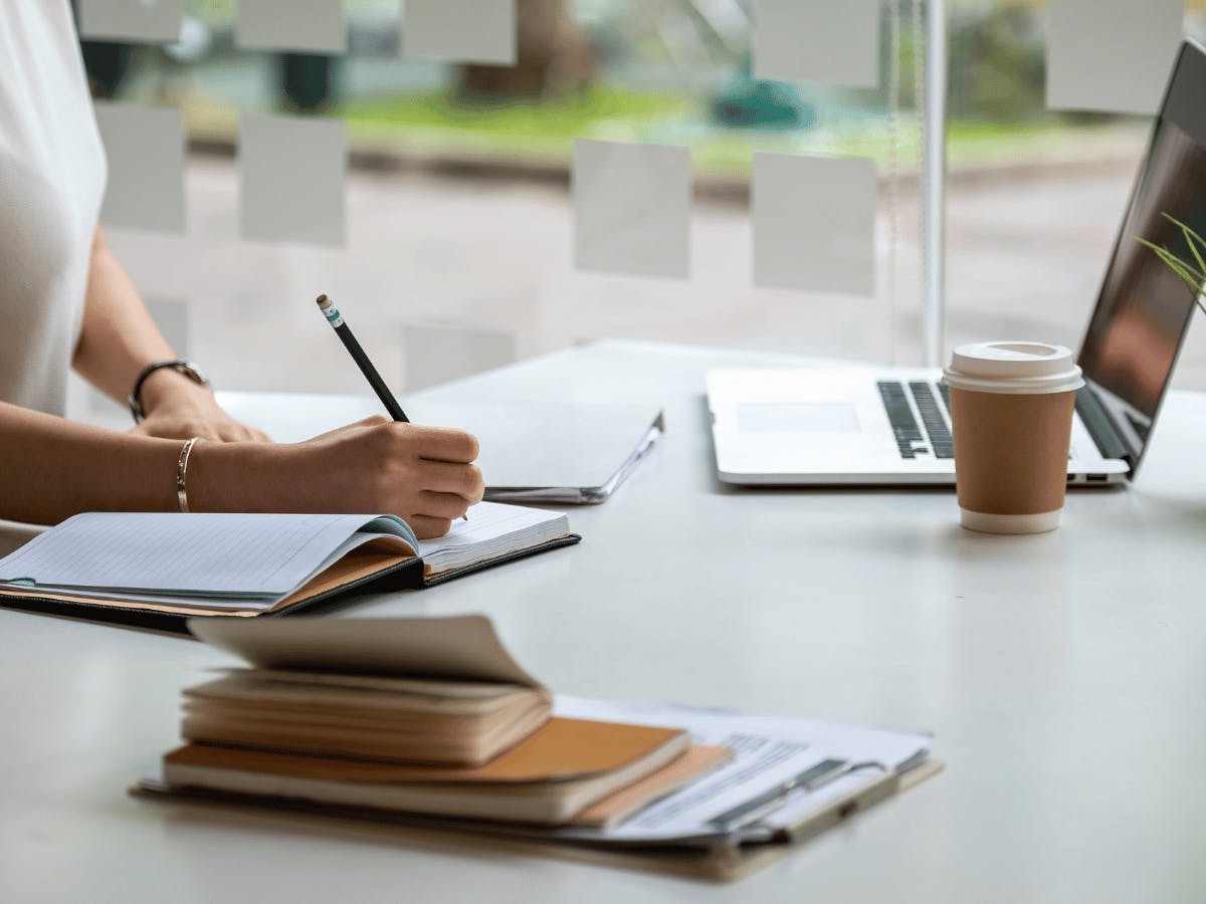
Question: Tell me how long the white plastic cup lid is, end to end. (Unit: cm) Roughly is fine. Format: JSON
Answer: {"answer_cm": 8}

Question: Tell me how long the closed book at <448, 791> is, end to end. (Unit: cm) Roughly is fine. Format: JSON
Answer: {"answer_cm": 23}

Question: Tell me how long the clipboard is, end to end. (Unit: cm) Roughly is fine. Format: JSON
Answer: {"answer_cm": 36}

